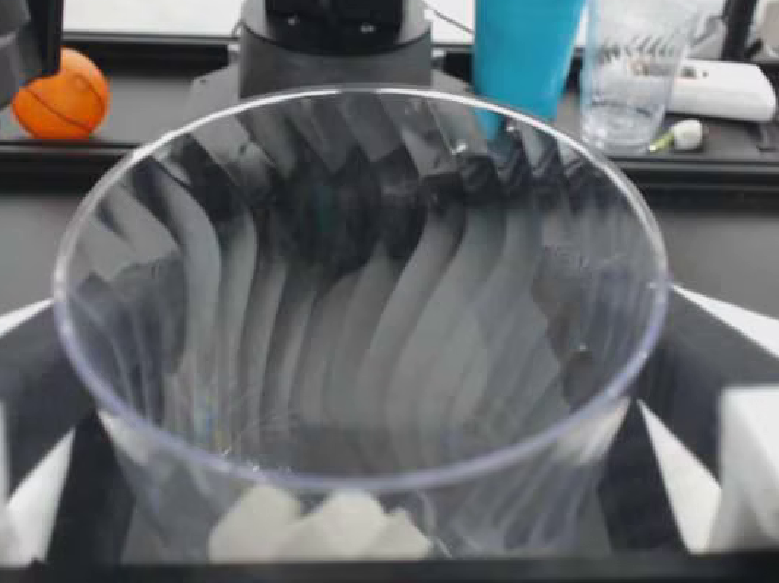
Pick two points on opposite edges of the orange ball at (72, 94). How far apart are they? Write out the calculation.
Physical span ~ 6.2 cm
Edge pixels: (31, 136), (98, 69)
Apparent span = sqrt((98 - 31)**2 + (136 - 69)**2) = 95 px
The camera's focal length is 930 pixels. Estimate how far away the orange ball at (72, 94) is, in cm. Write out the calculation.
Distance from the camera = focal length * physical span / apparent span = 930 * 6.2 / 95 = 60.7 cm
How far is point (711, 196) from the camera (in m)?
0.610
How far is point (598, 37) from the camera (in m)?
0.623
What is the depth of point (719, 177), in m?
0.610
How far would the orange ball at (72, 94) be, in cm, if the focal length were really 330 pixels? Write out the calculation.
Distance from the camera = focal length * physical span / apparent span = 330 * 6.2 / 95 = 21.5 cm
